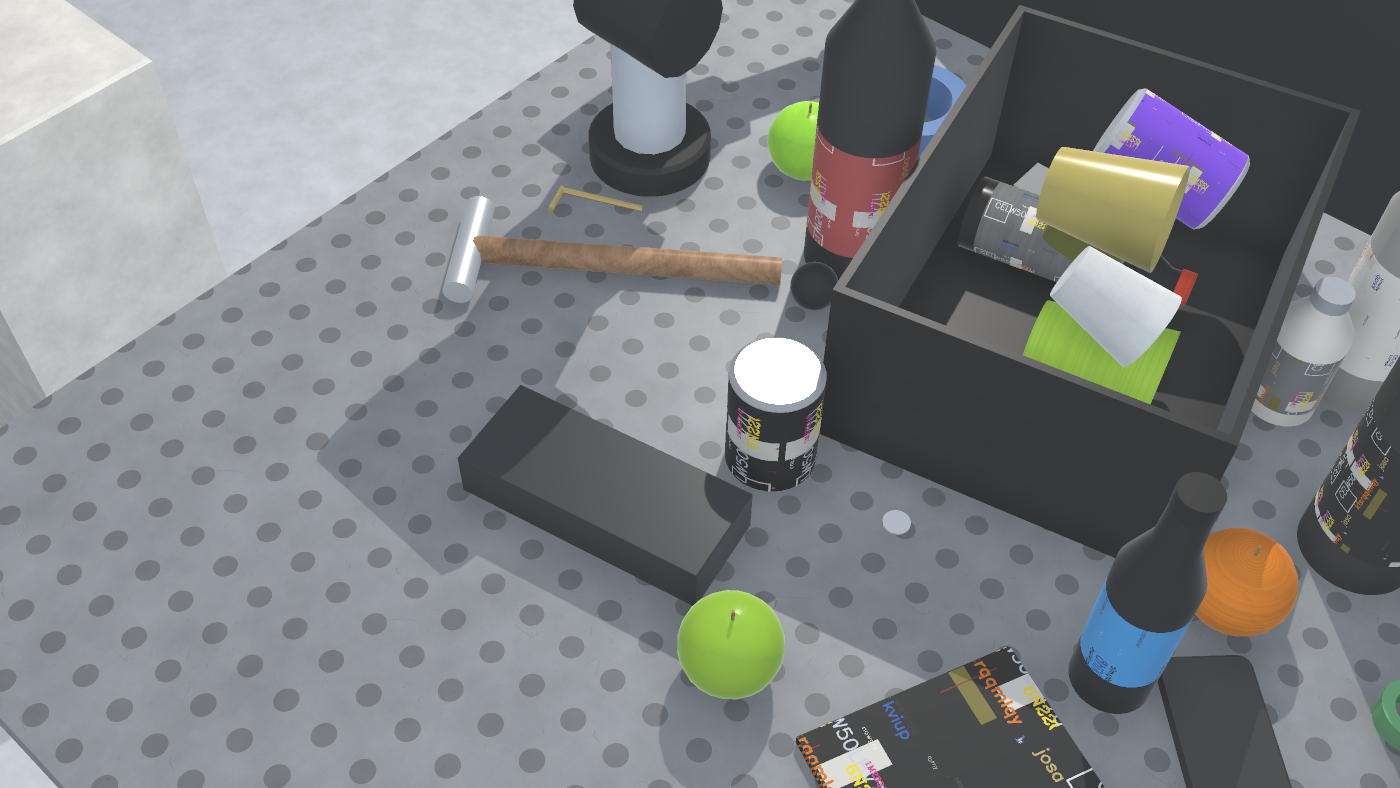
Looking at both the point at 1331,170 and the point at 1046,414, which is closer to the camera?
the point at 1046,414

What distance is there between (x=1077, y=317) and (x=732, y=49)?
569mm

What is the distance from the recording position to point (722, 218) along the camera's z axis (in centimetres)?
133.1

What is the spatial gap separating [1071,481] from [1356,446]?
199mm

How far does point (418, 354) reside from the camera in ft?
3.996

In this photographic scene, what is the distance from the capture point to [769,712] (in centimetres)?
101.0

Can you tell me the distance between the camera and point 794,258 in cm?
129.9

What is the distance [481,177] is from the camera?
1.361m

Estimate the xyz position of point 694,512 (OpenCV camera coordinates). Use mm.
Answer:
(-4, 89, 1066)

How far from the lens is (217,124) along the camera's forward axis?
8.765 ft

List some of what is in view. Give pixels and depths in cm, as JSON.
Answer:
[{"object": "cup", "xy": [1115, 304], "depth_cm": 106.4}, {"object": "box", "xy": [607, 493], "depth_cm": 107.6}]

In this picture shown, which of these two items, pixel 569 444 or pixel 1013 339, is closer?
pixel 569 444

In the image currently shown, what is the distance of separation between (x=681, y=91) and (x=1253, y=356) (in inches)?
21.60

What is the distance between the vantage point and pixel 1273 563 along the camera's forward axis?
1.012 metres

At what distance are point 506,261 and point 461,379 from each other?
132 mm

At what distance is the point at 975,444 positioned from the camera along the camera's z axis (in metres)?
1.084

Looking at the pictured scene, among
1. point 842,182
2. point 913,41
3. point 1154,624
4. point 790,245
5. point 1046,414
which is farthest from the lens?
point 790,245

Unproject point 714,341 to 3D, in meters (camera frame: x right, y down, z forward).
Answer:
(0.013, -0.046, 1.233)
